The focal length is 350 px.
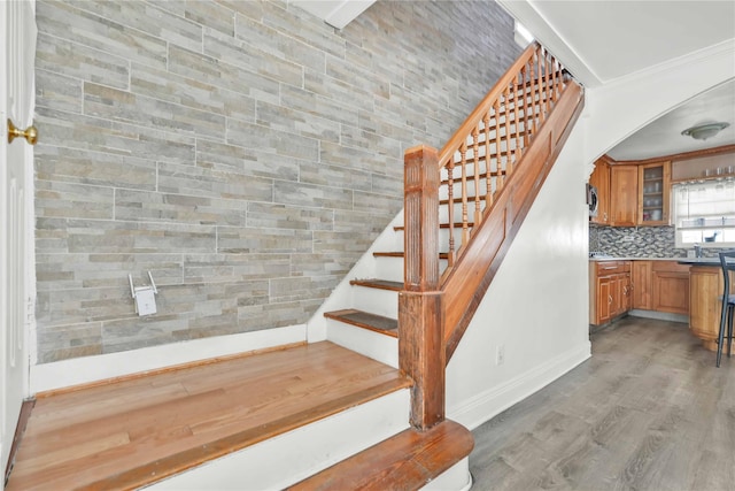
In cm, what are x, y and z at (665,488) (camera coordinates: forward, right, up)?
(154, 132, -107)

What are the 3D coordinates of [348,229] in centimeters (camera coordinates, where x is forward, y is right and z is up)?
(253, -14, 12)

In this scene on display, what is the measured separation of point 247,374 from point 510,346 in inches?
65.8

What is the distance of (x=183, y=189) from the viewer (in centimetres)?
183

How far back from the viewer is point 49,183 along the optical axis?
1519 millimetres

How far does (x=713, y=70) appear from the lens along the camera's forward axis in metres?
2.67

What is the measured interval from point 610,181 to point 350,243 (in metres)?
5.12

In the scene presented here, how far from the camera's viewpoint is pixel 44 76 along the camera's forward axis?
149cm

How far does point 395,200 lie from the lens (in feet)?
9.34

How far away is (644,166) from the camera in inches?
220

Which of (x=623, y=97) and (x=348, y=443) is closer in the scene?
(x=348, y=443)

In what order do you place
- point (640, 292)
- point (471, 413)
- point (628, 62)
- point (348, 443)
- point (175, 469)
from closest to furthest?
point (175, 469) < point (348, 443) < point (471, 413) < point (628, 62) < point (640, 292)

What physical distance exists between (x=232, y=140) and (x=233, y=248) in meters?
0.61

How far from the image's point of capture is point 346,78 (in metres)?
2.50

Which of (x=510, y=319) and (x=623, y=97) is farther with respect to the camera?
(x=623, y=97)

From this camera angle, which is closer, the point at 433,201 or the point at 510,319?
the point at 433,201

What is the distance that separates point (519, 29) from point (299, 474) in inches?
217

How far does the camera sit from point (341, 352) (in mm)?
2115

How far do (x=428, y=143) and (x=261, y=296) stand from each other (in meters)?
2.03

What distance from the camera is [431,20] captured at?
10.5ft

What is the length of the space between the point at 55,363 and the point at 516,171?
2756 millimetres

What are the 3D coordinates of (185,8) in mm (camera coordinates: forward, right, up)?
(1825, -955, 1241)

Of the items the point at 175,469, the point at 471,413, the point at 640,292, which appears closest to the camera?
the point at 175,469
